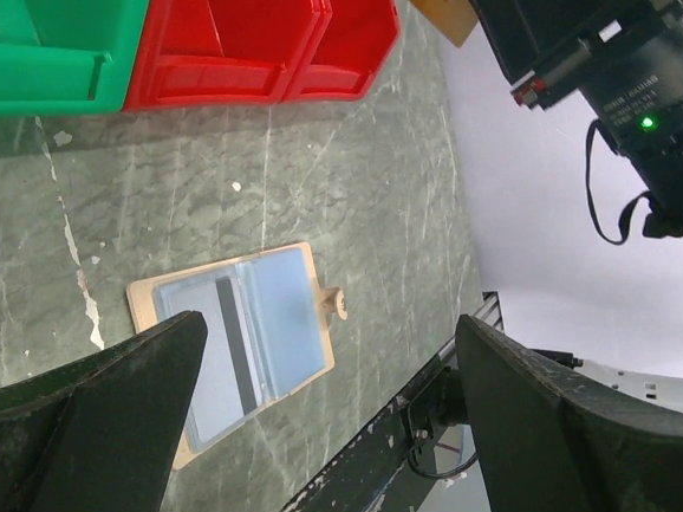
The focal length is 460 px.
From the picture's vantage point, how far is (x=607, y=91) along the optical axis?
0.249 meters

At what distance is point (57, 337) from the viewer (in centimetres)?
21.2

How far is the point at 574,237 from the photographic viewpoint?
0.705m

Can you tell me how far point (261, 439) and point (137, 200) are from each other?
17.3 centimetres

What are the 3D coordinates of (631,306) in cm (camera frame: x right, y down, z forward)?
(43.6, 7.6, 68.2)

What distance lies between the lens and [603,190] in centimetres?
67.1

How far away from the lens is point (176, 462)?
0.248 metres

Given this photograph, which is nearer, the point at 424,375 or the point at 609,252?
the point at 424,375

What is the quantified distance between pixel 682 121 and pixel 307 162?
0.255m

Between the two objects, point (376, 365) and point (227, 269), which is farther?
point (376, 365)

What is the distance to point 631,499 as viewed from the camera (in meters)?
0.060

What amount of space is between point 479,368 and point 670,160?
0.209m

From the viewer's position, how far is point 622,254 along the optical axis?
675 millimetres

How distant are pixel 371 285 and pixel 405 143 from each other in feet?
0.651

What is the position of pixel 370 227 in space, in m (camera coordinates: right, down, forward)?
(0.029, -0.028, 0.461)

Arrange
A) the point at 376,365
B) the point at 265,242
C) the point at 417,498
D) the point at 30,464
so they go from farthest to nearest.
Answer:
the point at 417,498 > the point at 376,365 > the point at 265,242 > the point at 30,464

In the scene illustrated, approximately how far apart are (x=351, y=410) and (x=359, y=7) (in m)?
0.339

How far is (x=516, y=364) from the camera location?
10.0 cm

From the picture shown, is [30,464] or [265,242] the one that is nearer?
[30,464]

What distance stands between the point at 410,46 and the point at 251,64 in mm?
393

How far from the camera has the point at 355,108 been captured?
0.463m

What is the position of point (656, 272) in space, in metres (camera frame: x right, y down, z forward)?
(0.455, 0.024, 0.656)

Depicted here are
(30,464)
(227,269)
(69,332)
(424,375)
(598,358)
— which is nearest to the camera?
(30,464)
